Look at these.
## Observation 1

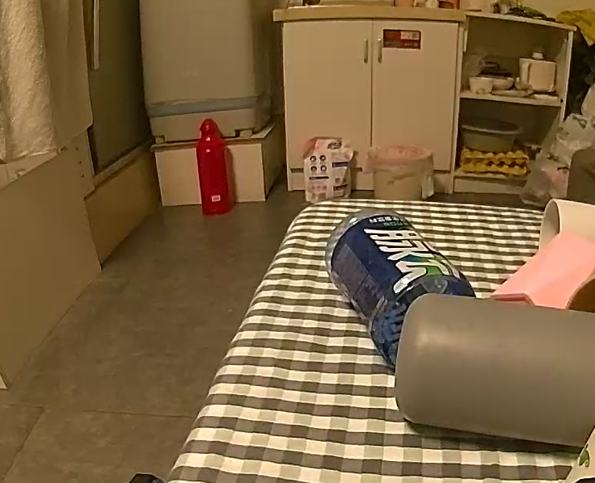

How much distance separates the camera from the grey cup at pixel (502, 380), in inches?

8.1

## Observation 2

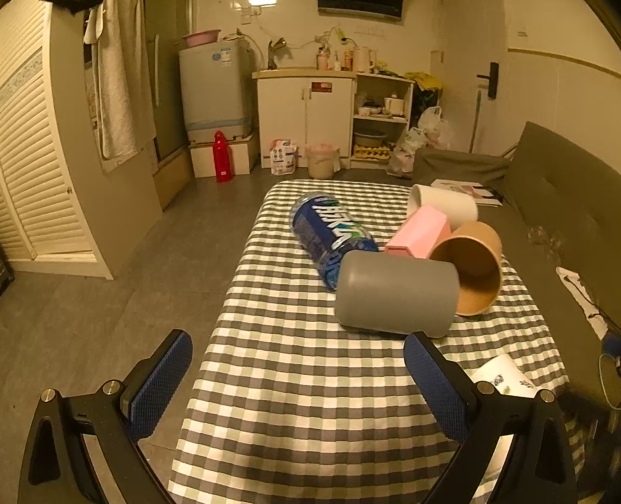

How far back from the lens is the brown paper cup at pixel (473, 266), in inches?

11.2

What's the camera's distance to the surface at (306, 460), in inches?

5.4

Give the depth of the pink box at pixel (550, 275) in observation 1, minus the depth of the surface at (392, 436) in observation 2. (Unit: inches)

5.3

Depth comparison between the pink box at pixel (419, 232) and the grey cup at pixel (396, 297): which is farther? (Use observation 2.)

pink box

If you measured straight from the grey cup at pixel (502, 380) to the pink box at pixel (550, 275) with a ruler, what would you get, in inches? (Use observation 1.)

4.4

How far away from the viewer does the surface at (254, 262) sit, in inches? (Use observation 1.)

63.0

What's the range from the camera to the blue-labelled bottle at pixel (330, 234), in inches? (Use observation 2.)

9.8

